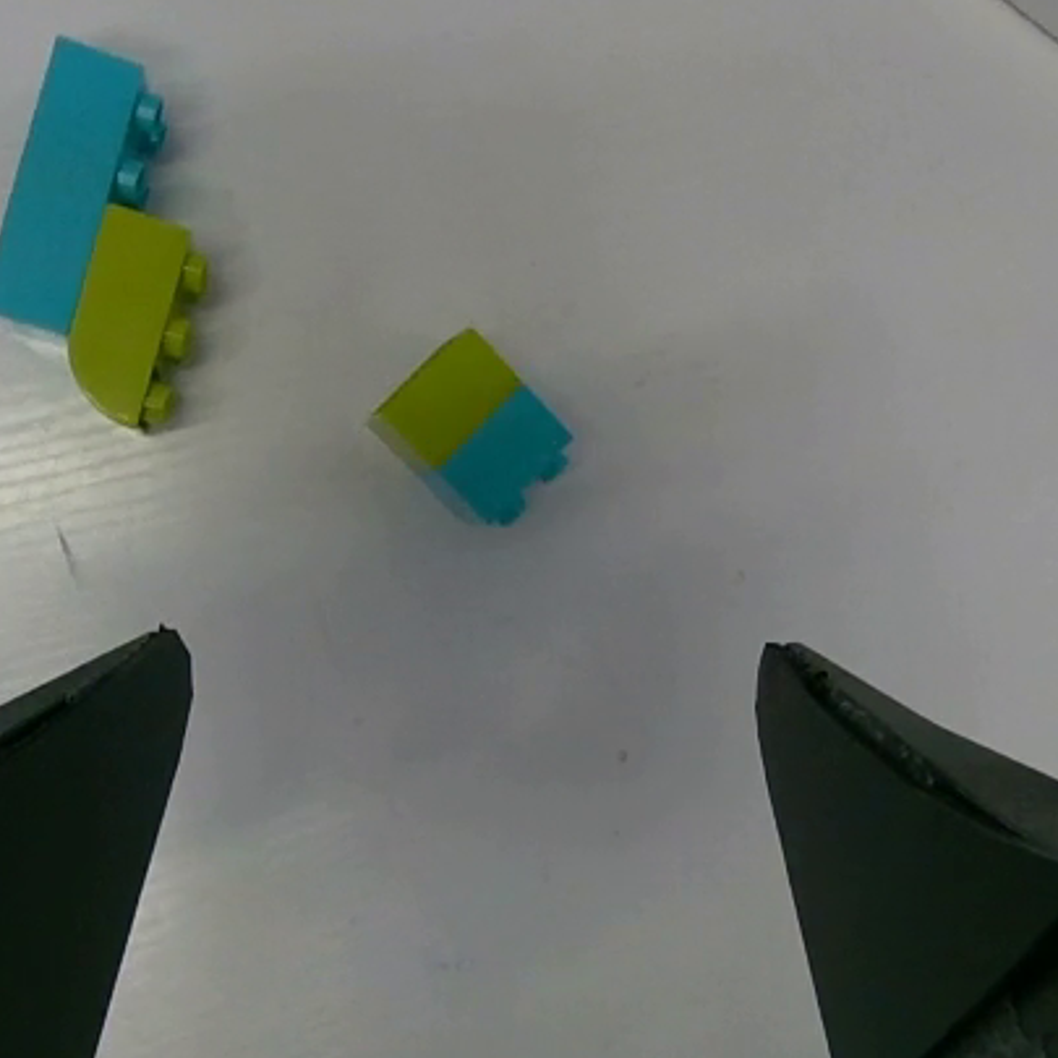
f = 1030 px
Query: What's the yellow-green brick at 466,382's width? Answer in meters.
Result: 0.020 meters wide.
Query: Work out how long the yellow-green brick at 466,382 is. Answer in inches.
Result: Maybe 1.4 inches.
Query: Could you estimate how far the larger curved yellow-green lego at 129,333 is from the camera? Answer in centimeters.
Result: Looks like 22.9 centimeters.
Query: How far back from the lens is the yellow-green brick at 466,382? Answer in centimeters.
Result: 25.1 centimeters.
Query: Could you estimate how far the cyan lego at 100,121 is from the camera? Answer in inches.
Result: Roughly 8.9 inches.
